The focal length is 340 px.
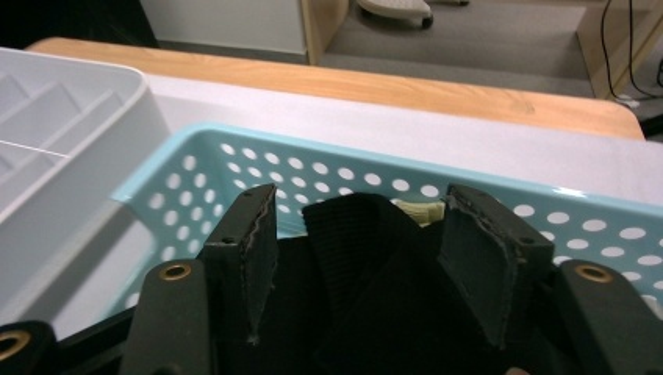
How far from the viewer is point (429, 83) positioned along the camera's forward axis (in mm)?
388

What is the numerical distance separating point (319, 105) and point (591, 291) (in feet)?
1.008

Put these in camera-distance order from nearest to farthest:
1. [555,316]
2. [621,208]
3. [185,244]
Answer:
1. [555,316]
2. [621,208]
3. [185,244]

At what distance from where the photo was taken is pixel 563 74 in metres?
1.370

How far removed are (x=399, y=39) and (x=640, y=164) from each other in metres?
1.521

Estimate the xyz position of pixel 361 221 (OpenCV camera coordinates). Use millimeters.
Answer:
(17, 18, 184)

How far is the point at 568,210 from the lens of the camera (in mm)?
154

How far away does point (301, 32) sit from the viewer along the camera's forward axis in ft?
4.610

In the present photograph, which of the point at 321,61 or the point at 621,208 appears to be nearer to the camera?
the point at 621,208

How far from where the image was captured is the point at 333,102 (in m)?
0.347

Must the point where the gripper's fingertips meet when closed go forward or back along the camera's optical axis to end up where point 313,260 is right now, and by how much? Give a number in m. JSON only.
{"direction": "forward", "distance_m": 0.077}

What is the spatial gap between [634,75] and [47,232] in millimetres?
1704

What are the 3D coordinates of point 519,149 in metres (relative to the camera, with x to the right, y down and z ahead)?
(0.161, -0.032, 0.287)

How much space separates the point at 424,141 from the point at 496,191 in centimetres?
14.7

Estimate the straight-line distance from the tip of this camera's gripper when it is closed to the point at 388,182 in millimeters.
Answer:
72

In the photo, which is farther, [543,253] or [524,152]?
[524,152]

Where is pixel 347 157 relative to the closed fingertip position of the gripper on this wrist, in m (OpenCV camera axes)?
(0.000, -0.022, 0.065)

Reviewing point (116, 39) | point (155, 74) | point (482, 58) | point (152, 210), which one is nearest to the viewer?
point (152, 210)

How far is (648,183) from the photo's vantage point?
0.836 feet

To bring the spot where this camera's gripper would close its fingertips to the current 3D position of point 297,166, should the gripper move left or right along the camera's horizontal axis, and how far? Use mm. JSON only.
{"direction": "left", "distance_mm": 28}

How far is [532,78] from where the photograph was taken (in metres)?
1.357

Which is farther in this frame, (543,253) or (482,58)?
(482,58)

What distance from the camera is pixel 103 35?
4.262 ft

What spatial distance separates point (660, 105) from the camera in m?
1.194

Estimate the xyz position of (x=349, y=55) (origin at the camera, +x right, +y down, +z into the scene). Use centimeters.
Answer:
(8.7, -60.7, 156.1)

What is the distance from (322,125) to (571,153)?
0.702 feet

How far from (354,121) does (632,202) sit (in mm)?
220
